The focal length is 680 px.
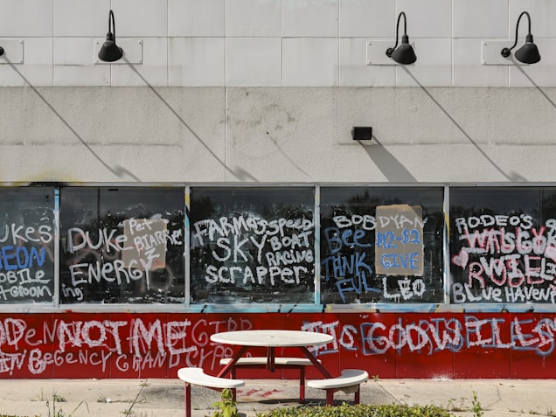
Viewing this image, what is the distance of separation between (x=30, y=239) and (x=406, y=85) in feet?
18.1

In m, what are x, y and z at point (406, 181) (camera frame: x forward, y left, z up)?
(9.23, -1.73, 0.37)

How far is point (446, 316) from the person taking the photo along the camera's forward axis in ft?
29.9

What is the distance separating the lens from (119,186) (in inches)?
360

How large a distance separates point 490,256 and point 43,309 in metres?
6.07

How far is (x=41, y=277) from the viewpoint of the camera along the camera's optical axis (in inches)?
357

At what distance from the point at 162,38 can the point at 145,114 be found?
1.07 metres

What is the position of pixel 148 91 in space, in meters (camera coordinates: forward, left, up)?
(9.14, 1.75, 1.58)

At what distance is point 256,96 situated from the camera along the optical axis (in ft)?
30.2

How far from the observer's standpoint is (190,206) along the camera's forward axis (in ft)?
30.1

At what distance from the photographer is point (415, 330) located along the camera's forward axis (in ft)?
29.8

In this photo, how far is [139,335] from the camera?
29.4 feet

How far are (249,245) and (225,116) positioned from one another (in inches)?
69.4

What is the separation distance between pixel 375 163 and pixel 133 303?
3.77 metres

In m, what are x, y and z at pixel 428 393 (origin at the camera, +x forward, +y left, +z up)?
(8.19, -1.81, -2.22)

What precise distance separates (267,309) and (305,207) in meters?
1.46

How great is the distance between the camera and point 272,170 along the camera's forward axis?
9.15 meters

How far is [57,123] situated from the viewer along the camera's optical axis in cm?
909
